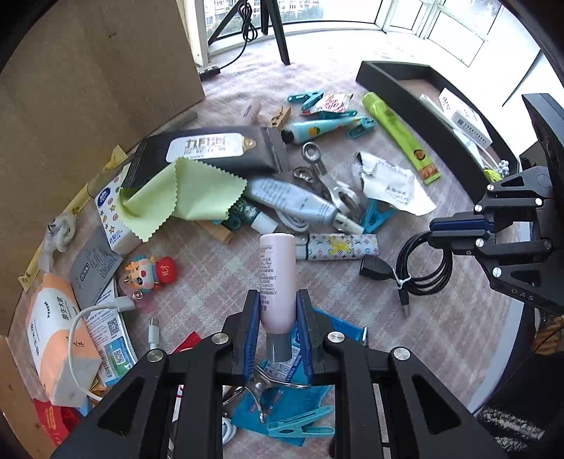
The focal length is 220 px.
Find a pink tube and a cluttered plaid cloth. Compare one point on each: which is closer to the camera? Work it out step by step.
Pink tube: at (277, 278), depth ≈ 11.1 cm
Cluttered plaid cloth: at (351, 282), depth ≈ 18.0 cm
Compare the depths: 11.1 < 18.0
Answer: pink tube
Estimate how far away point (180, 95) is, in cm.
21.4
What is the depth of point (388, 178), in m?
0.188
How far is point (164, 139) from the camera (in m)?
0.175
